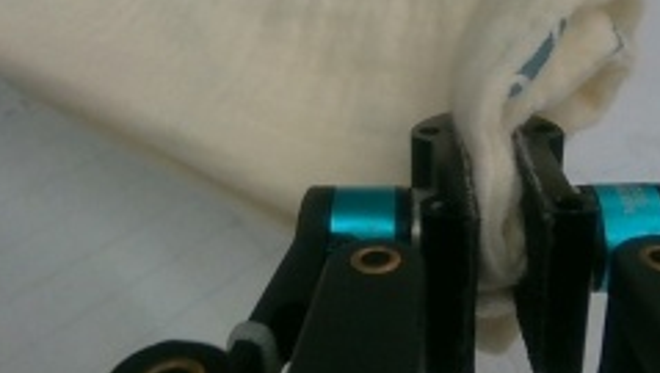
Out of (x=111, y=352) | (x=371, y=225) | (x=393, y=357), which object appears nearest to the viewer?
(x=393, y=357)

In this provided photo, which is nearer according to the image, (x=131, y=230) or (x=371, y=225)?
(x=371, y=225)

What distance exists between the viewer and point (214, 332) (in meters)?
0.197

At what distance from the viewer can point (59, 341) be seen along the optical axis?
0.650ft

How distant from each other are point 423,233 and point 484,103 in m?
0.027

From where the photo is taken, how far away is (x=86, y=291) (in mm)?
208

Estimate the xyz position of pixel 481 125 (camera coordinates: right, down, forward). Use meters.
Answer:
(0.024, -0.010, 0.093)

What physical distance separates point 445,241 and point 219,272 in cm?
14.3

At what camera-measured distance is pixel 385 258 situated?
2.71 inches

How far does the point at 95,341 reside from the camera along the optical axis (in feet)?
0.648

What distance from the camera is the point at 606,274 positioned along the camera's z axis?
0.075m

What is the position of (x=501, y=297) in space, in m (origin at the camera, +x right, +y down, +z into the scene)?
(0.026, 0.017, 0.088)

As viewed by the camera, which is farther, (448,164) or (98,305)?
(98,305)

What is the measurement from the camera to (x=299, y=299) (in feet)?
0.244

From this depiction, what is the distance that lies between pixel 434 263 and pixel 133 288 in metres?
0.152

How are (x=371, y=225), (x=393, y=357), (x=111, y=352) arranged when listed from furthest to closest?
(x=111, y=352), (x=371, y=225), (x=393, y=357)

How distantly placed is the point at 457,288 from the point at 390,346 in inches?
0.99

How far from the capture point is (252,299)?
204 mm

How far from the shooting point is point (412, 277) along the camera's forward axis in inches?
2.55

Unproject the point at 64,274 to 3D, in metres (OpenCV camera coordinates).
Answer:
(-0.085, 0.028, 0.212)

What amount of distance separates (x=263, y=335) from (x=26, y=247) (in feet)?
0.587

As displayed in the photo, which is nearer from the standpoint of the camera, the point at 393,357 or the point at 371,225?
the point at 393,357

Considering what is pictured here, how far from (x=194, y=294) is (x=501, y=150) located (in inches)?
5.51
